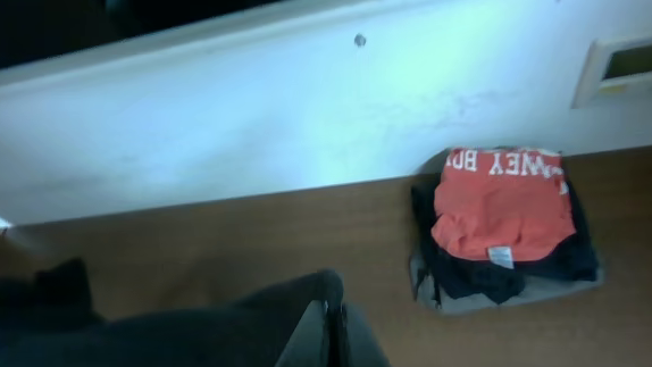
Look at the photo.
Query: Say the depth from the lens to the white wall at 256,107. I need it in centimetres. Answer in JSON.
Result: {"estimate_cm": 67.0}
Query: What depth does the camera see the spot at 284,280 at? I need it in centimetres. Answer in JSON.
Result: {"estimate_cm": 71.4}
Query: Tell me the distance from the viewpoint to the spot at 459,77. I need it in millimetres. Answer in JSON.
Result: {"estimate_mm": 602}
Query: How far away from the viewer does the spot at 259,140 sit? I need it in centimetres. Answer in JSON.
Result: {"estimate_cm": 73.4}
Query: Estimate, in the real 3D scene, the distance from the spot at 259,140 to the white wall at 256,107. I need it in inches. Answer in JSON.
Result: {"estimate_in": 3.3}
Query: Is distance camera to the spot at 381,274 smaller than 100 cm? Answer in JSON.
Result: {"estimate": true}
